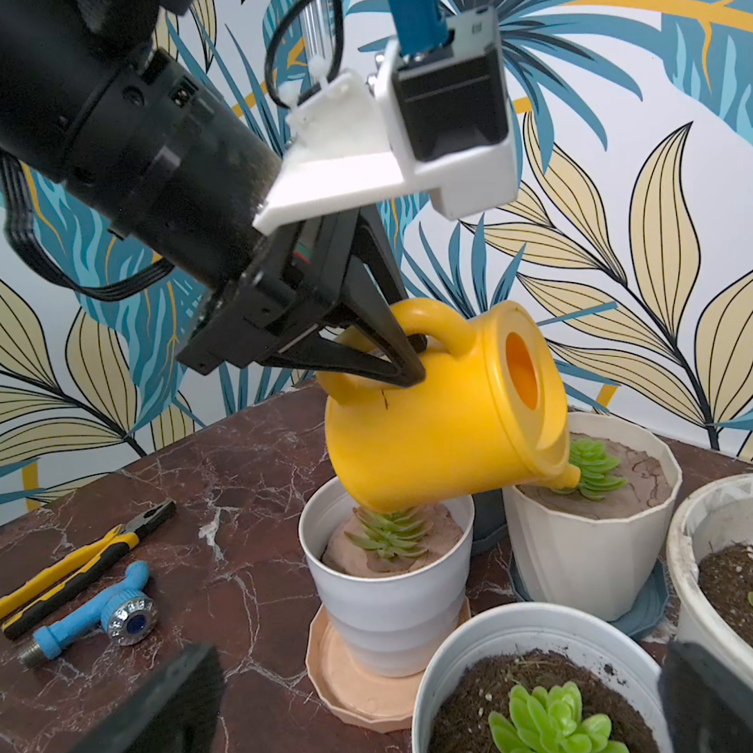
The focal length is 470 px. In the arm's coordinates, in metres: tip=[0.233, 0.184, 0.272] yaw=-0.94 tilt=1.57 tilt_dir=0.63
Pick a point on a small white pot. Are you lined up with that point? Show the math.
Small white pot: pixel (390, 609)
Where the gripper would land if lowered vertically: below the picture
Gap right in the picture: about -0.046 m
Gap up in the picture: about 0.154 m
Picture right, in the arm's axes = (cos(yaw), sin(yaw)) = (cos(-0.94), sin(-0.94)) = (0.590, -0.808)
Picture up, in the arm's axes = (-sin(yaw), cos(yaw)) = (0.808, 0.590)
Move = gap right * picture right + gap up * picture up = -0.046 * (0.590, -0.808) + 0.154 * (0.808, 0.590) = (0.097, 0.128) m
Goal = tip + move = (0.233, 0.184) + (0.097, 0.128) = (0.330, 0.312) m
Length of the move = sqrt(0.097^2 + 0.128^2) = 0.161 m
Lined up (within 0.02 m)? 0.161 >= 0.02, so no
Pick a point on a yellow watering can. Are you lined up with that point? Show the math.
Yellow watering can: pixel (435, 437)
Where the gripper would land if lowered vertically: below the picture
Gap right in the picture: about -0.007 m
Gap up in the picture: about 0.146 m
Picture right, in the arm's axes = (cos(yaw), sin(yaw)) = (cos(-0.94), sin(-0.94)) = (0.590, -0.808)
Picture up, in the arm's axes = (-sin(yaw), cos(yaw)) = (0.808, 0.590)
Move = gap right * picture right + gap up * picture up = -0.007 * (0.590, -0.808) + 0.146 * (0.808, 0.590) = (0.114, 0.092) m
Goal = tip + move = (0.233, 0.184) + (0.114, 0.092) = (0.347, 0.276) m
Length of the move = sqrt(0.114^2 + 0.092^2) = 0.146 m
Lined up (within 0.02 m)? 0.146 >= 0.02, so no
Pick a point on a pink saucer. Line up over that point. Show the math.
Pink saucer: pixel (338, 674)
Where the gripper would land if lowered vertically: below the picture
Gap right in the picture: about -0.101 m
Gap up in the picture: about 0.178 m
Picture right, in the arm's axes = (cos(yaw), sin(yaw)) = (cos(-0.94), sin(-0.94)) = (0.590, -0.808)
Picture up, in the arm's axes = (-sin(yaw), cos(yaw)) = (0.808, 0.590)
Move = gap right * picture right + gap up * picture up = -0.101 * (0.590, -0.808) + 0.178 * (0.808, 0.590) = (0.084, 0.187) m
Goal = tip + move = (0.233, 0.184) + (0.084, 0.187) = (0.317, 0.371) m
Length of the move = sqrt(0.084^2 + 0.187^2) = 0.205 m
Lined up before moving (within 0.02 m)? 0.205 >= 0.02, so no
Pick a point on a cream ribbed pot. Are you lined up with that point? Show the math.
Cream ribbed pot: pixel (597, 545)
Where the gripper would land if lowered vertically: below the picture
Gap right in the picture: about 0.095 m
Gap up in the picture: about 0.184 m
Picture right, in the arm's axes = (cos(yaw), sin(yaw)) = (cos(-0.94), sin(-0.94)) = (0.590, -0.808)
Picture up, in the arm's axes = (-sin(yaw), cos(yaw)) = (0.808, 0.590)
Move = gap right * picture right + gap up * picture up = 0.095 * (0.590, -0.808) + 0.184 * (0.808, 0.590) = (0.205, 0.032) m
Goal = tip + move = (0.233, 0.184) + (0.205, 0.032) = (0.438, 0.216) m
Length of the move = sqrt(0.205^2 + 0.032^2) = 0.207 m
Lined up (within 0.02 m)? 0.207 >= 0.02, so no
